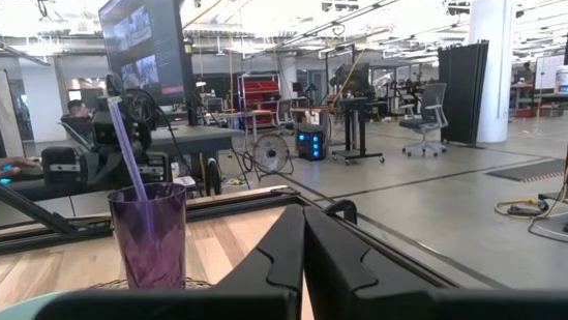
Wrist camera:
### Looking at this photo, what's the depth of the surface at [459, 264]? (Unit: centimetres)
210.3 centimetres

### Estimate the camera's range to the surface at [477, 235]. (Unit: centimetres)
247.0 centimetres

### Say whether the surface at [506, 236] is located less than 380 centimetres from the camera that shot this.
Yes

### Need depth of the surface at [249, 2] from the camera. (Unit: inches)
222.4 inches

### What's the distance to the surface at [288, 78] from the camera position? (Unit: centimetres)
608.2 centimetres

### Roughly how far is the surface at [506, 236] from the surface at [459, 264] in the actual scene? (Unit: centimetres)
60.4 centimetres

